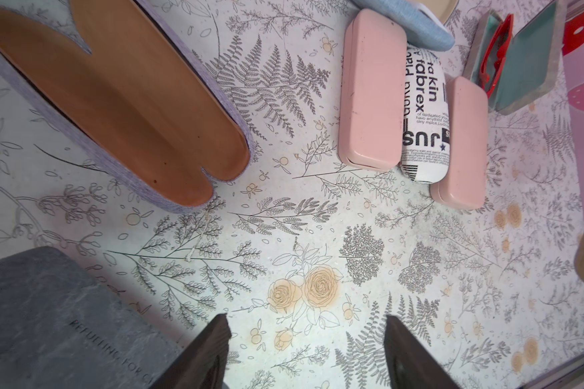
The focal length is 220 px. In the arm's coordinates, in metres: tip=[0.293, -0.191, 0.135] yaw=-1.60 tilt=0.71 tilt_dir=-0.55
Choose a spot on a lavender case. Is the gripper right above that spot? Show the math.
Lavender case: pixel (121, 103)
Going straight down, the gripper lands at: (261, 270)
Gap right in the image ≈ -0.113 m
Gap up in the image ≈ 0.128 m
Image right, in the arm's axes = (cos(yaw), sin(yaw)) = (cos(-1.60), sin(-1.60)) = (-0.029, -1.000)
Image up, in the arm's axes = (-sin(yaw), cos(yaw)) = (1.000, -0.029)
Move = gap right × image right + gap up × image up = -0.113 × (-0.029, -1.000) + 0.128 × (1.000, -0.029) = (0.131, 0.109) m
Target = tip + move = (0.293, -0.191) + (0.131, 0.109) = (0.424, -0.082) m
Distance to move = √(0.131² + 0.109²) = 0.170 m
Lined up (within 0.02 m)? 0.170 ≥ 0.02, so no
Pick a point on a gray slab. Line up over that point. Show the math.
Gray slab: pixel (51, 318)
Going straight down, the gripper lands at: (261, 270)
Gap right in the image ≈ -0.117 m
Gap up in the image ≈ -0.005 m
Image right, in the arm's axes = (cos(yaw), sin(yaw)) = (cos(-1.60), sin(-1.60)) = (-0.029, -1.000)
Image up, in the arm's axes = (-sin(yaw), cos(yaw)) = (1.000, -0.029)
Move = gap right × image right + gap up × image up = -0.117 × (-0.029, -1.000) + (-0.005) × (1.000, -0.029) = (-0.002, 0.117) m
Target = tip + move = (0.293, -0.191) + (-0.002, 0.117) = (0.291, -0.074) m
Distance to move = √((-0.002)² + 0.117²) = 0.117 m
Lined up to begin with (within 0.02 m)? 0.117 ≥ 0.02, so no
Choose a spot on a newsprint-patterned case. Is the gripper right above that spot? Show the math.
Newsprint-patterned case: pixel (426, 110)
Going straight down, the gripper lands at: (261, 270)
Gap right in the image ≈ 0.182 m
Gap up in the image ≈ 0.164 m
Image right, in the arm's axes = (cos(yaw), sin(yaw)) = (cos(-1.60), sin(-1.60)) = (-0.029, -1.000)
Image up, in the arm's axes = (-sin(yaw), cos(yaw)) = (1.000, -0.029)
Move = gap right × image right + gap up × image up = 0.182 × (-0.029, -1.000) + 0.164 × (1.000, -0.029) = (0.159, -0.187) m
Target = tip + move = (0.293, -0.191) + (0.159, -0.187) = (0.452, -0.378) m
Distance to move = √(0.159² + (-0.187)²) = 0.245 m
Lined up (within 0.02 m)? 0.245 ≥ 0.02, so no
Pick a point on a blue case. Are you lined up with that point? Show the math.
Blue case: pixel (409, 20)
Going straight down, the gripper lands at: (261, 270)
Gap right in the image ≈ 0.150 m
Gap up in the image ≈ 0.251 m
Image right, in the arm's axes = (cos(yaw), sin(yaw)) = (cos(-1.60), sin(-1.60)) = (-0.029, -1.000)
Image up, in the arm's axes = (-sin(yaw), cos(yaw)) = (1.000, -0.029)
Move = gap right × image right + gap up × image up = 0.150 × (-0.029, -1.000) + 0.251 × (1.000, -0.029) = (0.247, -0.157) m
Target = tip + move = (0.293, -0.191) + (0.247, -0.157) = (0.540, -0.348) m
Distance to move = √(0.247² + (-0.157)²) = 0.293 m
Lined up (within 0.02 m)? 0.293 ≥ 0.02, so no
